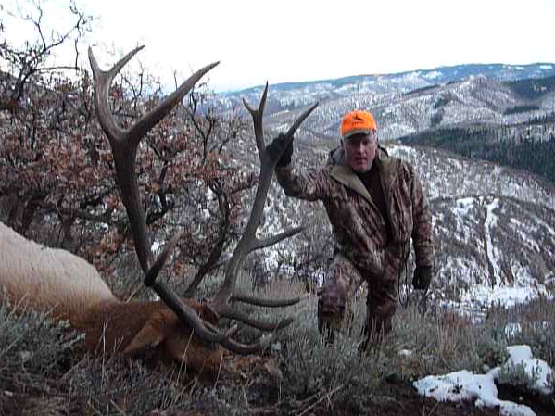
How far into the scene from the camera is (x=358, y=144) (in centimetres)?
443

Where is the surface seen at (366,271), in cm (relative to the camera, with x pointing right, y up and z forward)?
(66, -47, 453)

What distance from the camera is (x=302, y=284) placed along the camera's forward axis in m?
9.37

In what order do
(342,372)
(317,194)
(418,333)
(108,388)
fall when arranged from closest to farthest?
(108,388) → (342,372) → (317,194) → (418,333)

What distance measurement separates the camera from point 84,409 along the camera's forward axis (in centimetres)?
246

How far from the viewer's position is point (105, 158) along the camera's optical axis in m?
6.66

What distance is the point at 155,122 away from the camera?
2816 millimetres

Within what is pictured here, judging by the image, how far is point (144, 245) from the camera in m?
3.05

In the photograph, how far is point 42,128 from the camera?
23.7ft

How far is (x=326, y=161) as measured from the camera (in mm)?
4840

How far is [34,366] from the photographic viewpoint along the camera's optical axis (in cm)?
252

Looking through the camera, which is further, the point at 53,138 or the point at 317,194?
the point at 53,138

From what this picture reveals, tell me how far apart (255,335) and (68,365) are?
1636mm

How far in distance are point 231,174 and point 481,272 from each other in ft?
248

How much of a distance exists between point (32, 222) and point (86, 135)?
1.31 m

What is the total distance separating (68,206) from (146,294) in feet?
6.89

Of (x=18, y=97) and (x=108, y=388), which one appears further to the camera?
(x=18, y=97)

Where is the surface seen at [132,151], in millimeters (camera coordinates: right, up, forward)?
(-690, 270, 2933)

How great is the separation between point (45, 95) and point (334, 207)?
5.20 m

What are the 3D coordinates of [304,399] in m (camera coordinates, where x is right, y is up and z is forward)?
(0.15, -1.06, 3.39)

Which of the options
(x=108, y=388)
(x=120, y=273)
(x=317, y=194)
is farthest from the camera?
(x=120, y=273)

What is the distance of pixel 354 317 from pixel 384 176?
1308mm

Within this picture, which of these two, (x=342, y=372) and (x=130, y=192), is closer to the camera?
(x=130, y=192)
